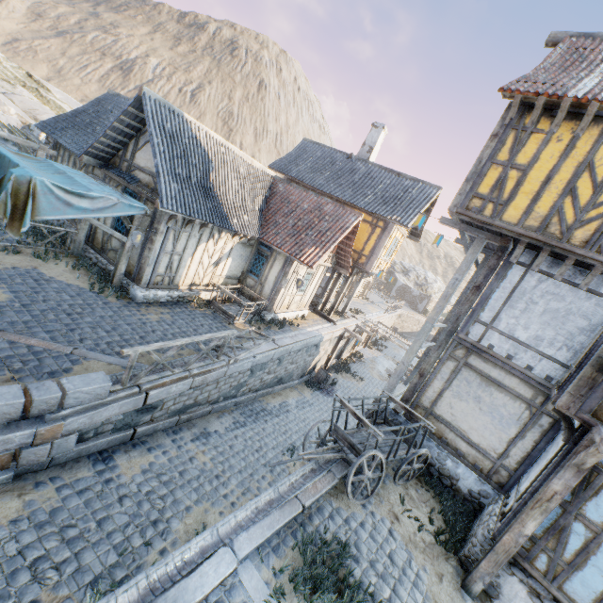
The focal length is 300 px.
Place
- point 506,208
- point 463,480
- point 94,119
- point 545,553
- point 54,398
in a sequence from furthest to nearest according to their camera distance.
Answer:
point 94,119 → point 463,480 → point 506,208 → point 545,553 → point 54,398

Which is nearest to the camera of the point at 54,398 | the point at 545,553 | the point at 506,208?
the point at 54,398

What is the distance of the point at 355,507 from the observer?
21.6 ft

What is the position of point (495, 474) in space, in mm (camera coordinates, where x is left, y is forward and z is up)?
(-5105, 7949, -4558)

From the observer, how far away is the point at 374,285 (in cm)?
5012

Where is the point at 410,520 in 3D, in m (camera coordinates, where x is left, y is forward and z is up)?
(-2.50, 6.94, -5.04)

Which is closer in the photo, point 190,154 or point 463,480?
point 463,480

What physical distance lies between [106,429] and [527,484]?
926 centimetres

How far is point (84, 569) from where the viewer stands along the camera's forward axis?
4.56m

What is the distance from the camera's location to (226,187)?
493 inches

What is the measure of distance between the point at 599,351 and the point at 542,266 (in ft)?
10.1

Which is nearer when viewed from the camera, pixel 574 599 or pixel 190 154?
pixel 574 599

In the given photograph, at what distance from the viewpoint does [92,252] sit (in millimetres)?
11516

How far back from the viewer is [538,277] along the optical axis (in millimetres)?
7684

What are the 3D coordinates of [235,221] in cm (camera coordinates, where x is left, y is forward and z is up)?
(275, 1247, 329)

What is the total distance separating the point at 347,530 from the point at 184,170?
11.3m

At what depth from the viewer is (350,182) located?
61.3 feet

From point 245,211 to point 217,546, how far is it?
38.6 ft

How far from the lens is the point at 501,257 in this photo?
8320mm

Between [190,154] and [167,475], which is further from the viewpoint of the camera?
[190,154]

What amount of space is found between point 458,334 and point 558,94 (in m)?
6.08

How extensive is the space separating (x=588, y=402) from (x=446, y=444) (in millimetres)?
4193

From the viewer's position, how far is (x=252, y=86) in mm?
77938
